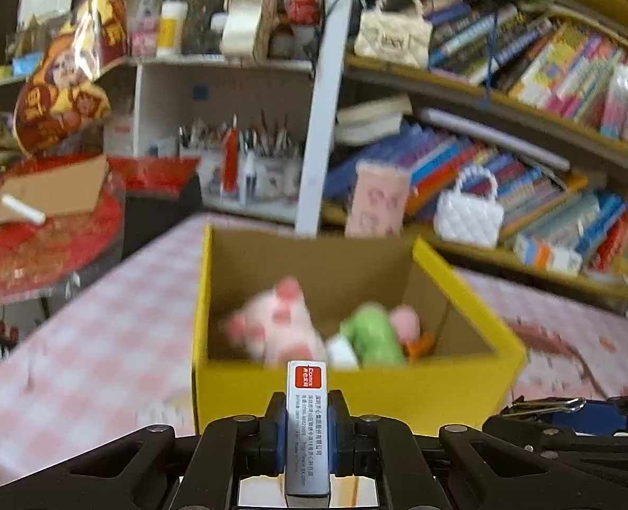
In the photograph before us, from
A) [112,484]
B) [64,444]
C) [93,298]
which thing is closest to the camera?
[112,484]

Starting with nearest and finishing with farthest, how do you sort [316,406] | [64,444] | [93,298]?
[316,406]
[64,444]
[93,298]

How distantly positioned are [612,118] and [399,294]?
576 millimetres

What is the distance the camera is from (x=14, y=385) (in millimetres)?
280

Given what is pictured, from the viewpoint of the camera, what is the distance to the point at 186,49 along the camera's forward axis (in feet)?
2.370

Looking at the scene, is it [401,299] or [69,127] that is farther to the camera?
[69,127]

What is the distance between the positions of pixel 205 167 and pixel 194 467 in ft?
2.742

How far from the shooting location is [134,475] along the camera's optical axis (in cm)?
6.3

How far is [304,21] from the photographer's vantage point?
67.7 centimetres

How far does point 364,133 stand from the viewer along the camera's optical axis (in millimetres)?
678

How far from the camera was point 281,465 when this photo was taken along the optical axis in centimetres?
9.4

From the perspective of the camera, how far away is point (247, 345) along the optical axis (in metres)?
0.333

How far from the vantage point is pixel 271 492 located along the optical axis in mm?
246

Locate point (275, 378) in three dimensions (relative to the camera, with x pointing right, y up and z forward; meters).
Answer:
(-0.022, -0.069, 0.213)

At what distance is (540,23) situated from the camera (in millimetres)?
552

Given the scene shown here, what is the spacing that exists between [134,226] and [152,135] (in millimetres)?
341

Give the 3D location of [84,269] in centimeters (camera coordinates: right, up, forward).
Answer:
(-31.2, -1.1, 47.4)

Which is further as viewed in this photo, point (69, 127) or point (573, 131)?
point (69, 127)

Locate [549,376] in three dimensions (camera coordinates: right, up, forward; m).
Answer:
(0.304, -0.147, 0.422)

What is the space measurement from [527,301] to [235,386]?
0.579 meters

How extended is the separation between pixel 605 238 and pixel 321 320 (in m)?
0.665

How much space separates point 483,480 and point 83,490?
0.255 ft

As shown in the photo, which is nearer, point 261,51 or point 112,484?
point 112,484
